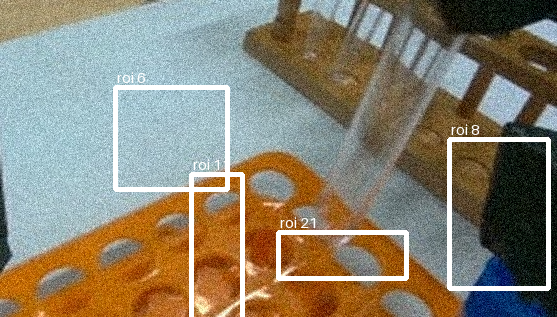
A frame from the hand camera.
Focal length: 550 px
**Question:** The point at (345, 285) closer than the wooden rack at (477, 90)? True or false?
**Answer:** True.

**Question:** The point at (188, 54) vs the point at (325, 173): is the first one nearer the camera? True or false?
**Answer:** False.

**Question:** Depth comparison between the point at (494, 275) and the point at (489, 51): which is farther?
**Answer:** The point at (489, 51).

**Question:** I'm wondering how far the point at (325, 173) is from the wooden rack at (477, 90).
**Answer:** 3.9 inches.

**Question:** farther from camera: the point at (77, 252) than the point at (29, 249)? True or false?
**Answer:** False.

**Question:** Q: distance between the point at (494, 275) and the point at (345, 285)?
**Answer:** 3.3 inches.

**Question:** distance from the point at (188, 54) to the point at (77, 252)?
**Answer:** 8.2 inches.

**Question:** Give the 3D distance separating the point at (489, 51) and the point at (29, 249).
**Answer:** 8.8 inches.

